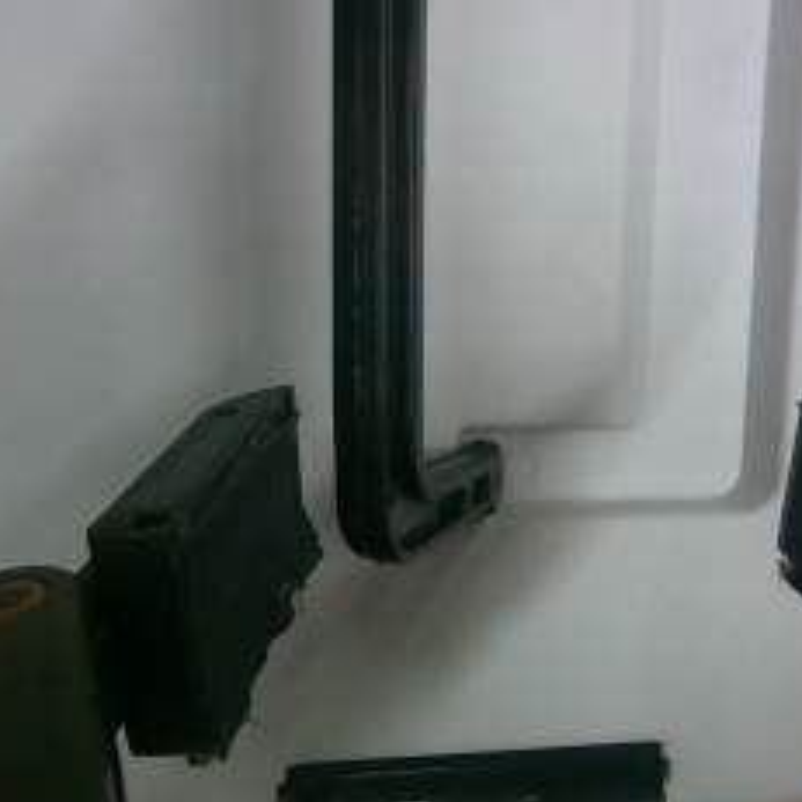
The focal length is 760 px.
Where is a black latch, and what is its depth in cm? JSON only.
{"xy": [470, 789], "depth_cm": 13.4}
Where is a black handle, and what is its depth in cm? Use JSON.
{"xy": [380, 296], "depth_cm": 8.1}
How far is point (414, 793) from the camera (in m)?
0.133
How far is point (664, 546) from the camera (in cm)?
13.8
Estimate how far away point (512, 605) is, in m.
0.136
